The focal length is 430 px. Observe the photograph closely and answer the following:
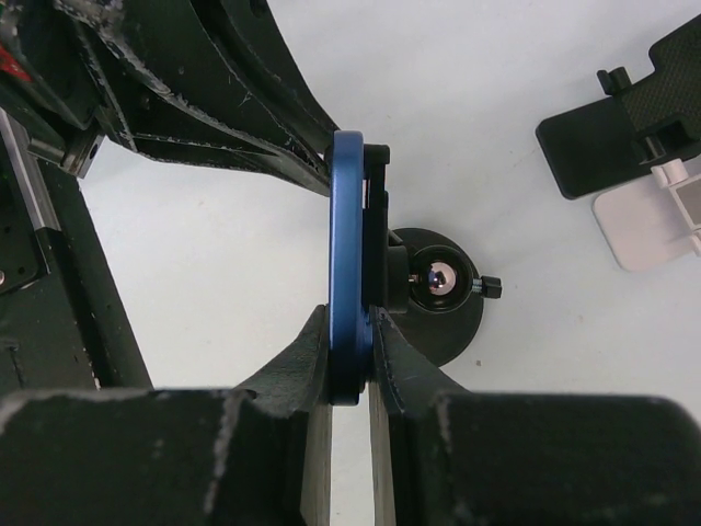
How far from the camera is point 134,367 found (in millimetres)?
359

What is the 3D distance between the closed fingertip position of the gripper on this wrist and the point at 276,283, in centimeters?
21.5

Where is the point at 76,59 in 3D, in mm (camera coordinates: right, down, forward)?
(-68, -50, 103)

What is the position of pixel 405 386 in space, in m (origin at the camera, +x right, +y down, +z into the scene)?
(0.009, 0.022, 0.080)

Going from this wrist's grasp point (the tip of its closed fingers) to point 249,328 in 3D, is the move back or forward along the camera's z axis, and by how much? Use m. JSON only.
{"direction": "forward", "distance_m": 0.202}

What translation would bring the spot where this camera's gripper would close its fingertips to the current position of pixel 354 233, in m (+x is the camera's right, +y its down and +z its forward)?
(0.001, -0.025, -0.045)

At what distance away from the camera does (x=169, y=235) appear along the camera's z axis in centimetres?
36.9

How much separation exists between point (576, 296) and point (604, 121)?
0.478 feet

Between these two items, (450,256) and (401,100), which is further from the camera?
(401,100)

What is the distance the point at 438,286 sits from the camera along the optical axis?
16.8 cm

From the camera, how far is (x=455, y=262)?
0.171 m

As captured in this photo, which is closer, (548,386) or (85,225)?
(548,386)

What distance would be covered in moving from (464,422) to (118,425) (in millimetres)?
27

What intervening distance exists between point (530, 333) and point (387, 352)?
26.7 cm

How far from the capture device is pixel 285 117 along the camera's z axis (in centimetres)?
14.6

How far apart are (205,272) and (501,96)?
29.2cm

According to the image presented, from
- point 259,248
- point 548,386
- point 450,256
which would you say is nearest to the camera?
point 450,256

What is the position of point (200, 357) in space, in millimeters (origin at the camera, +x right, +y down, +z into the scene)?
(-127, 75, 352)

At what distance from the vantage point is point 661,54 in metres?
0.274

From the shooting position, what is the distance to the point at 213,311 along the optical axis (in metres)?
0.356

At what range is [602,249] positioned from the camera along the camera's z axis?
0.336m

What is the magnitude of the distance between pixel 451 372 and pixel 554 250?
12.7cm

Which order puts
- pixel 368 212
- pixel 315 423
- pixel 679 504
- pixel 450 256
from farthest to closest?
pixel 450 256
pixel 368 212
pixel 315 423
pixel 679 504

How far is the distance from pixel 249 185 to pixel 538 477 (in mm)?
365

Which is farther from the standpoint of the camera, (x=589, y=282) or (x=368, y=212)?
(x=589, y=282)

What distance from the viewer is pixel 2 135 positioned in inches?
15.36

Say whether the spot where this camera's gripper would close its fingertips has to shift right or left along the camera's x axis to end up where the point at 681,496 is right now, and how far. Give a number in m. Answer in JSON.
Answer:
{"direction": "right", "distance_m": 0.024}
